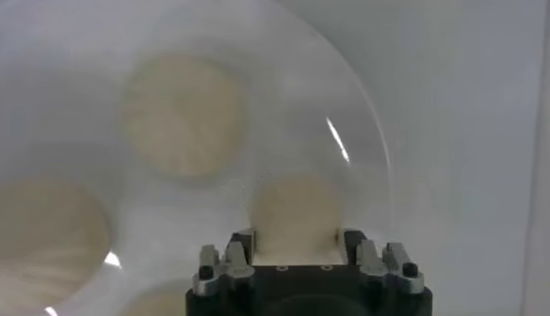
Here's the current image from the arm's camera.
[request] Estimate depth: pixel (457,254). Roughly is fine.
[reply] roughly 0.29 metres
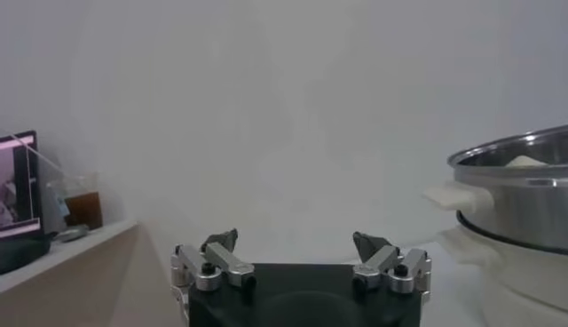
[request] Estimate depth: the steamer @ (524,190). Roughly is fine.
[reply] roughly 0.26 metres
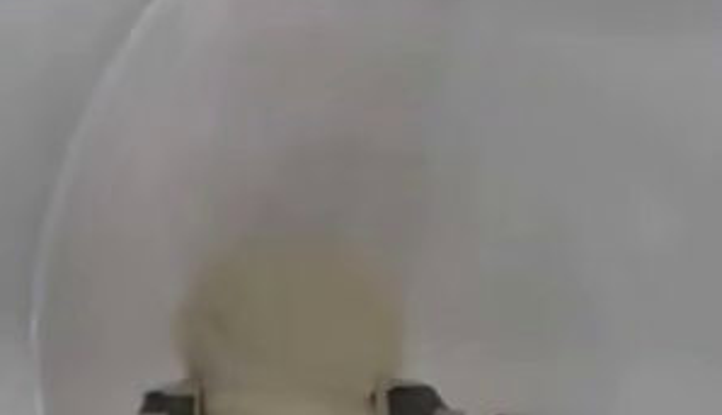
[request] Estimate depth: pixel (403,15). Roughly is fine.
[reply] roughly 0.26 metres
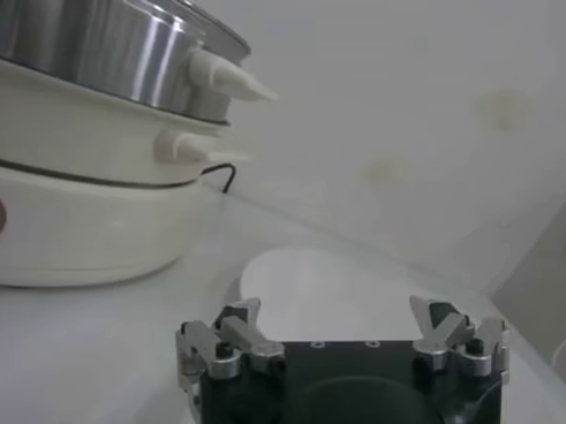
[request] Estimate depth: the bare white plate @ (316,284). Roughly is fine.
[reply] roughly 0.44 metres
